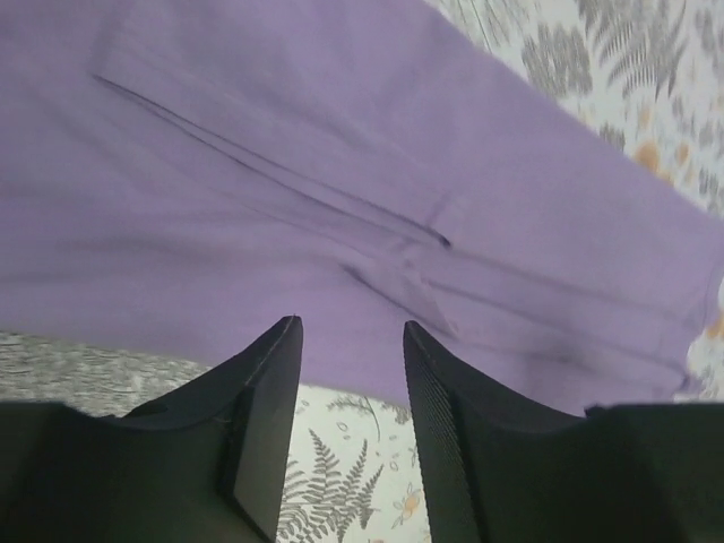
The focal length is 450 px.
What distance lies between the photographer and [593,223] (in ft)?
1.159

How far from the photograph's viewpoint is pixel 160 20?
18.0 cm

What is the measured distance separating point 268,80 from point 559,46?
0.209 metres

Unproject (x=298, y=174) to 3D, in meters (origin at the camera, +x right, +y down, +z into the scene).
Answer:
(-0.028, -0.051, 0.226)

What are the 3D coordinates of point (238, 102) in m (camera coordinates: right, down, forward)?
(-0.052, -0.079, 0.201)

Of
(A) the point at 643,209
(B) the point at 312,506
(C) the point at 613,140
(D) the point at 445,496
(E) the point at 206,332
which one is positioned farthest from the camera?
(A) the point at 643,209

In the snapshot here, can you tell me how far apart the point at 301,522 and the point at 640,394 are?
0.376 meters

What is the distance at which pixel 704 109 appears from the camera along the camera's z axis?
0.397 m

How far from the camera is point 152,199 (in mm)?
197

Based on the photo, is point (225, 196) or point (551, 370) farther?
point (551, 370)

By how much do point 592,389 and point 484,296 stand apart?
19.0 centimetres

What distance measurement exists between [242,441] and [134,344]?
0.519 ft

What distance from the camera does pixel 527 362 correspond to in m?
0.351

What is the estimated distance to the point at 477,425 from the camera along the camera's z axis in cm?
6.4

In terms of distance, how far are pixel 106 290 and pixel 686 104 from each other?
46.7 cm

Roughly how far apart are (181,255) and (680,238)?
0.455 metres

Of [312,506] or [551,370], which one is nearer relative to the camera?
[312,506]

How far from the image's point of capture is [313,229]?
0.238 metres

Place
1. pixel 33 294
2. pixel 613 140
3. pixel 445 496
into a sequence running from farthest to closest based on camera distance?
pixel 613 140
pixel 33 294
pixel 445 496

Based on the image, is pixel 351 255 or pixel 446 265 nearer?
pixel 351 255

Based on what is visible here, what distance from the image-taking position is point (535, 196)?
31.4cm

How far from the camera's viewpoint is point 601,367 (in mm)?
406

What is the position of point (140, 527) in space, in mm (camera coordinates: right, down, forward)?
(-23, 27, 47)
